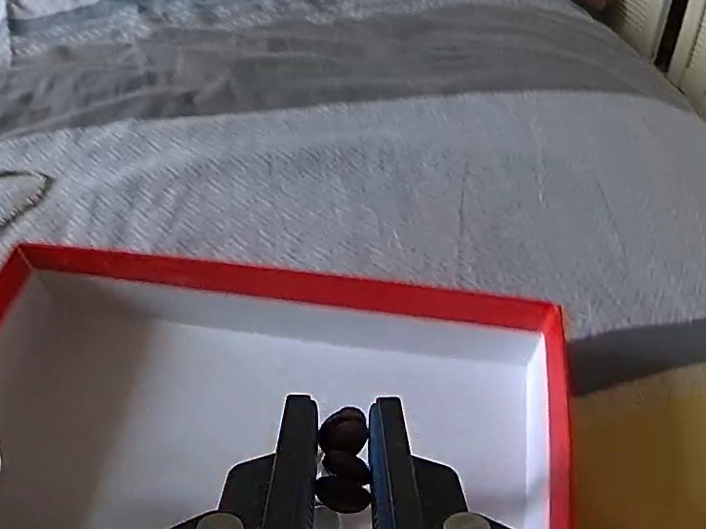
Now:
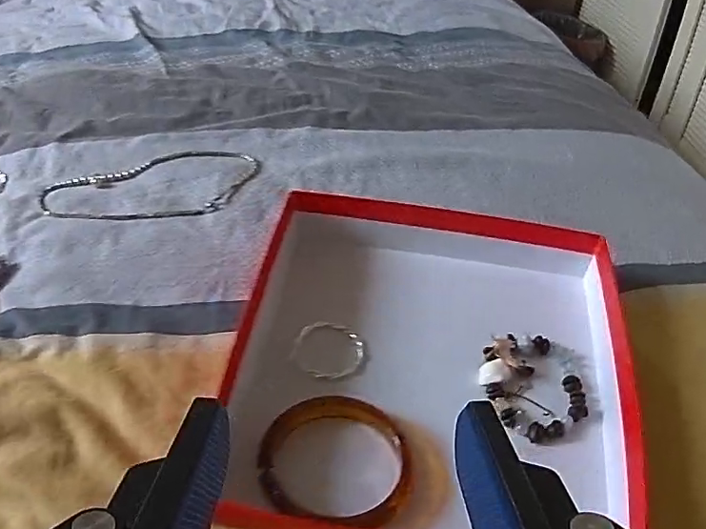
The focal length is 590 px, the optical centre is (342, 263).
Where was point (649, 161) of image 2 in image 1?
[662, 135]
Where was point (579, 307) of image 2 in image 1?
[510, 432]
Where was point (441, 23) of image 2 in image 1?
out of view
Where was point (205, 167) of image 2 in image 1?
out of view
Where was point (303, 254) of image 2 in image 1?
[55, 336]
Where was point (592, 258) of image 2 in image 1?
[537, 338]
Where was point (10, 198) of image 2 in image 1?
out of view
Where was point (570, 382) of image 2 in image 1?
out of view
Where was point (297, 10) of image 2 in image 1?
out of view
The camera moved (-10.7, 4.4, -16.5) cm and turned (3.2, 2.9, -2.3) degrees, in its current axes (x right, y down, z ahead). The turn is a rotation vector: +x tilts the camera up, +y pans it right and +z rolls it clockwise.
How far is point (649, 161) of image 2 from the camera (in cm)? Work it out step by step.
Match in image 1: (662, 135)
Lens distortion: too large to triangulate
Estimated depth ≈ 50.6 cm
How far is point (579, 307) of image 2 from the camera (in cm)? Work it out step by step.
Match in image 1: (510, 432)
Lens distortion: too large to triangulate
Estimated depth ≈ 35.9 cm
